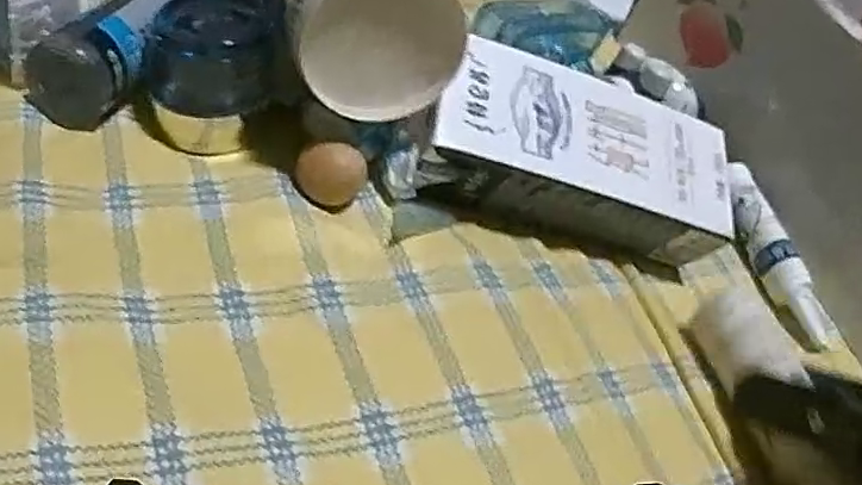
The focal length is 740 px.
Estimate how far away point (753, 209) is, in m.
0.324
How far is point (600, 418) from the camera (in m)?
0.230
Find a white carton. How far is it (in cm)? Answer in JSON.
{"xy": [581, 153], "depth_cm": 25.8}
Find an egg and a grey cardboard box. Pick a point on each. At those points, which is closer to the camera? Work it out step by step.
Egg: at (330, 173), depth ~ 24.4 cm
Grey cardboard box: at (843, 153), depth ~ 30.5 cm
Comparison: 24.4 < 30.5
Answer: egg
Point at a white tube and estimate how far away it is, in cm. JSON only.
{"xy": [778, 254], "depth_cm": 30.8}
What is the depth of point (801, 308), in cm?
29.6
